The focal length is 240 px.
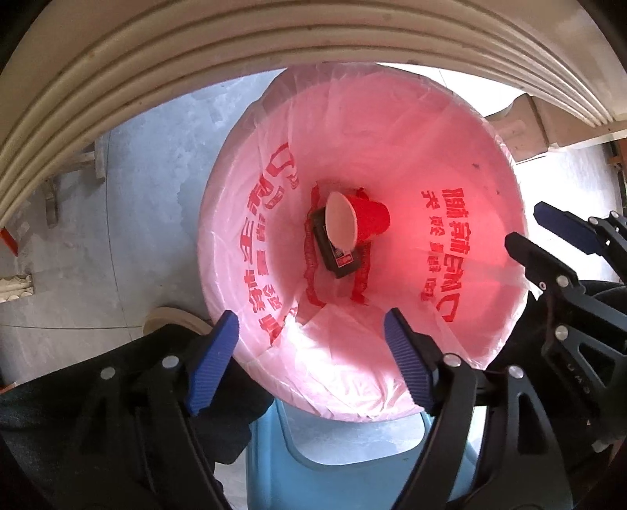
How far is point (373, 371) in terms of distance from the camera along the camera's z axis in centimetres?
18.7

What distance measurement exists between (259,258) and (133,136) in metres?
0.438

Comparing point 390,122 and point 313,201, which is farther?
point 313,201

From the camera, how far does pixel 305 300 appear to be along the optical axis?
0.946ft

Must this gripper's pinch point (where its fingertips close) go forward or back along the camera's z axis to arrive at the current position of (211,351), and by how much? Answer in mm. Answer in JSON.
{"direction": "back", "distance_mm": 48}

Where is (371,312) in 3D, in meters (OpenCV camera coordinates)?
(0.077, 0.081, 0.308)

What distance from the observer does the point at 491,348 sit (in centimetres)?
14.5

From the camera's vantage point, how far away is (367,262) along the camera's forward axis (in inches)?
15.26

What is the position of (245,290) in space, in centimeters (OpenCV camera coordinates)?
(-4.7, 2.6, 16.0)

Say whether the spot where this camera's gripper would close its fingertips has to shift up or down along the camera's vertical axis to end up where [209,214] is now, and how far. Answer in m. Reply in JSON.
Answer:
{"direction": "up", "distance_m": 0.055}

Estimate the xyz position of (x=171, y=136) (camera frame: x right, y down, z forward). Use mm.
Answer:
(-276, -223, 369)

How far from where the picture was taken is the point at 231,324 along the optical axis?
0.108 m

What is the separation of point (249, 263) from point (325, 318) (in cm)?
12.8

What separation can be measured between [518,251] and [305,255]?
0.286 m

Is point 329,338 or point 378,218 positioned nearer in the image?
point 329,338

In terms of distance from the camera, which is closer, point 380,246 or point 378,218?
point 378,218

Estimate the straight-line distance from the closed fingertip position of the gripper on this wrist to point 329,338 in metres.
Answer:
0.116

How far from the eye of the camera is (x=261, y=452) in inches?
9.61

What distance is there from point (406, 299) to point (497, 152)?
203 millimetres

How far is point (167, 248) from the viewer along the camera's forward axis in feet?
1.251

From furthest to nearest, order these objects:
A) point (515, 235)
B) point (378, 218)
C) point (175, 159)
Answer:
point (175, 159)
point (378, 218)
point (515, 235)

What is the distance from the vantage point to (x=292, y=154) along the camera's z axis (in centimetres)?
18.4

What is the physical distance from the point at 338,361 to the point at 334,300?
0.145 m

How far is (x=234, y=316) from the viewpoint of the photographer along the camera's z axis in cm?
11.4

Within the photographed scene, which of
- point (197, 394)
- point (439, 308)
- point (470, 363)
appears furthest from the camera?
point (439, 308)

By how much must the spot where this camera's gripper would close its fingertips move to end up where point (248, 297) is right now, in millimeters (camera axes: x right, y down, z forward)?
(-45, -3, 30)

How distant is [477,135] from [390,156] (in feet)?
0.344
